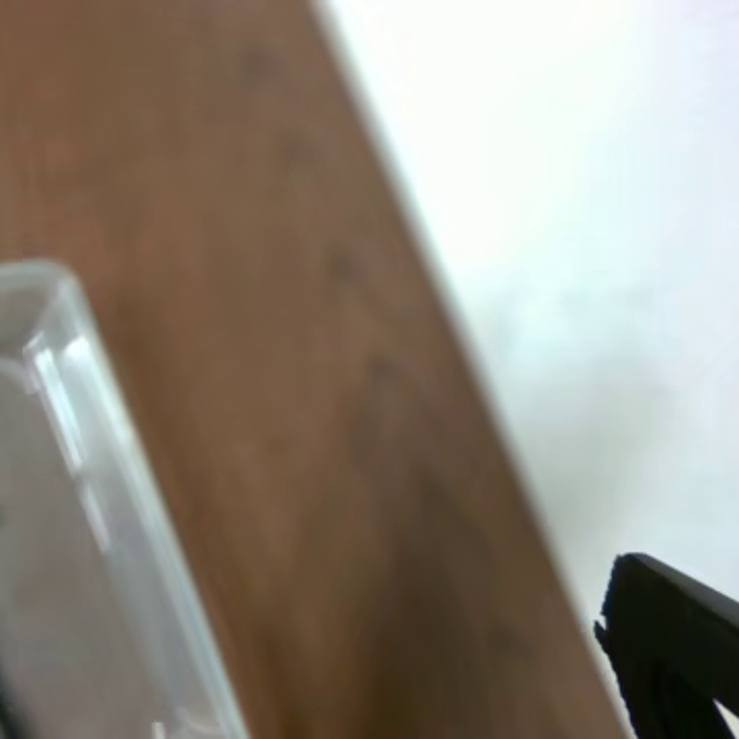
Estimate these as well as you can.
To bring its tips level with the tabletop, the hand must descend 359 mm.
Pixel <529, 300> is 125 mm above the tabletop.
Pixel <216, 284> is 0 mm above the tabletop.
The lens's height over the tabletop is 450 mm.
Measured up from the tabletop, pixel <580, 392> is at 131 mm.
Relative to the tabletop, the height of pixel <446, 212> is 91 mm.
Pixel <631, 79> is 254 mm above the tabletop.
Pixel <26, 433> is 0 mm above the tabletop.
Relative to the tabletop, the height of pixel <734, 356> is 236 mm.
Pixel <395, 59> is 108 mm above the tabletop.
